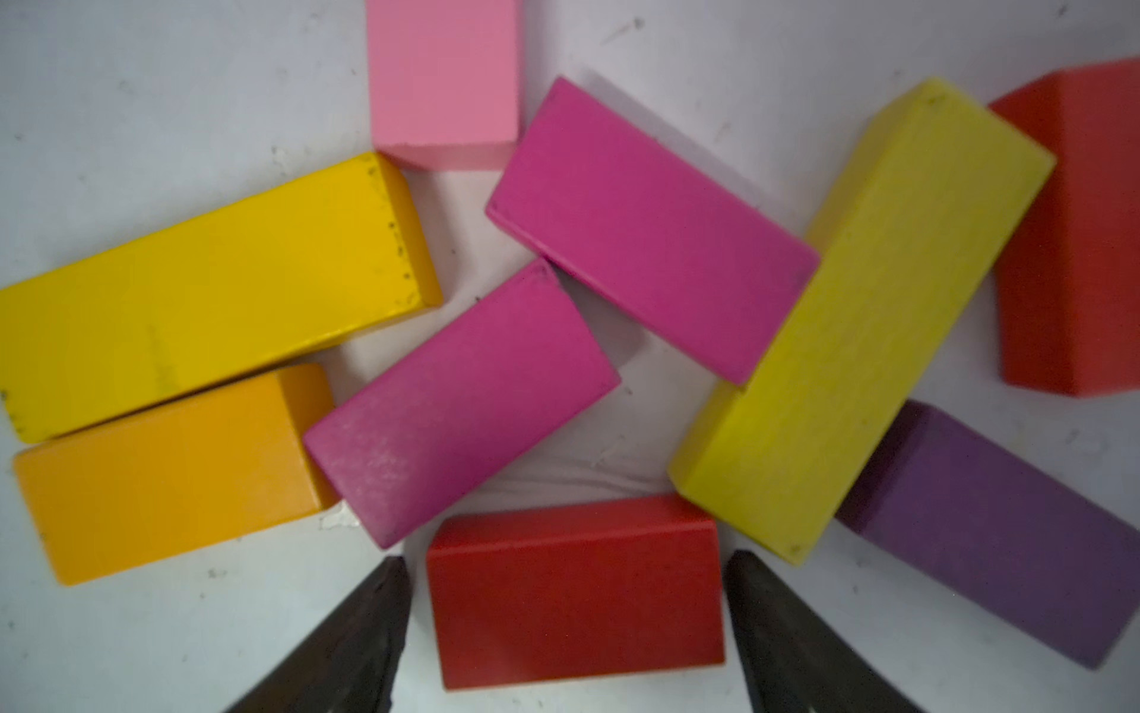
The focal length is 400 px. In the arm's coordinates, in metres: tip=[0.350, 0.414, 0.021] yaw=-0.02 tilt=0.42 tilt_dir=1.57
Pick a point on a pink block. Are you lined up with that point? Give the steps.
Pink block: at (445, 80)
Going straight down, the gripper lands at: (565, 577)
Error right in the image ≈ -0.024 m
Error up in the image ≈ 0.099 m
Image right, in the arm's axes = (cos(yaw), sin(yaw)) = (cos(-0.02), sin(-0.02)) = (1.000, -0.020)
Image up, in the arm's axes = (-sin(yaw), cos(yaw)) = (0.020, 1.000)
Move = error right × image right + error up × image up = -0.024 × (1.000, -0.020) + 0.099 × (0.020, 1.000) = (-0.022, 0.099) m
Target = tip + move = (0.350, 0.414) + (-0.022, 0.099) = (0.328, 0.513) m
Length of the move = √((-0.022)² + 0.099²) = 0.101 m
Lined up (within 0.02 m)? 0.101 ≥ 0.02, so no
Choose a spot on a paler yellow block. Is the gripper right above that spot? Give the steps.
Paler yellow block: at (863, 321)
Going straight down, the gripper lands at: (565, 577)
Error right in the image ≈ 0.059 m
Error up in the image ≈ 0.056 m
Image right, in the arm's axes = (cos(yaw), sin(yaw)) = (cos(-0.02), sin(-0.02)) = (1.000, -0.020)
Image up, in the arm's axes = (-sin(yaw), cos(yaw)) = (0.020, 1.000)
Move = error right × image right + error up × image up = 0.059 × (1.000, -0.020) + 0.056 × (0.020, 1.000) = (0.060, 0.055) m
Target = tip + move = (0.350, 0.414) + (0.060, 0.055) = (0.410, 0.469) m
Length of the move = √(0.060² + 0.055²) = 0.081 m
Lined up (within 0.02 m)? 0.081 ≥ 0.02, so no
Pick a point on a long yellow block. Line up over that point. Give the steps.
Long yellow block: at (203, 290)
Going straight down, the gripper lands at: (565, 577)
Error right in the image ≈ -0.074 m
Error up in the image ≈ 0.062 m
Image right, in the arm's axes = (cos(yaw), sin(yaw)) = (cos(-0.02), sin(-0.02)) = (1.000, -0.020)
Image up, in the arm's axes = (-sin(yaw), cos(yaw)) = (0.020, 1.000)
Move = error right × image right + error up × image up = -0.074 × (1.000, -0.020) + 0.062 × (0.020, 1.000) = (-0.073, 0.063) m
Target = tip + move = (0.350, 0.414) + (-0.073, 0.063) = (0.277, 0.477) m
Length of the move = √((-0.073)² + 0.063²) = 0.096 m
Lined up to begin with (within 0.02 m)? 0.096 ≥ 0.02, so no
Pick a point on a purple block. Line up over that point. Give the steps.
Purple block: at (1000, 532)
Going straight down, the gripper lands at: (565, 577)
Error right in the image ≈ 0.090 m
Error up in the image ≈ 0.016 m
Image right, in the arm's axes = (cos(yaw), sin(yaw)) = (cos(-0.02), sin(-0.02)) = (1.000, -0.020)
Image up, in the arm's axes = (-sin(yaw), cos(yaw)) = (0.020, 1.000)
Move = error right × image right + error up × image up = 0.090 × (1.000, -0.020) + 0.016 × (0.020, 1.000) = (0.090, 0.014) m
Target = tip + move = (0.350, 0.414) + (0.090, 0.014) = (0.440, 0.428) m
Length of the move = √(0.090² + 0.014²) = 0.091 m
Lined up to begin with (within 0.02 m)? 0.091 ≥ 0.02, so no
